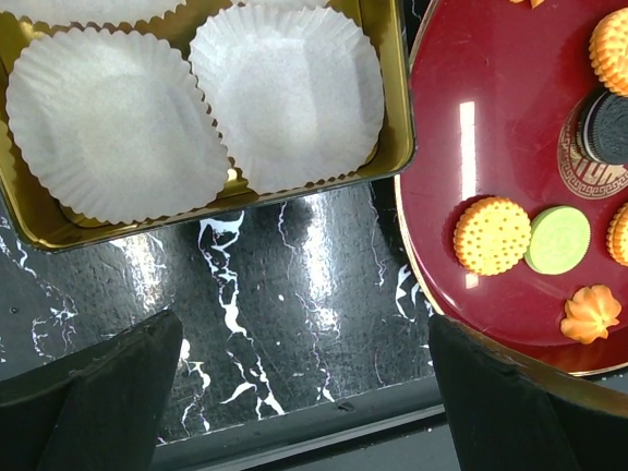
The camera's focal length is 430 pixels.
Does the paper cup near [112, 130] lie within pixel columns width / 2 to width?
no
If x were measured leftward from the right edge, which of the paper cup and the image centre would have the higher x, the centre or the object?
the object
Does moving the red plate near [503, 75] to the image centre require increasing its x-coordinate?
no
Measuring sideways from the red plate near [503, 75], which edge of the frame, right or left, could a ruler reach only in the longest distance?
left
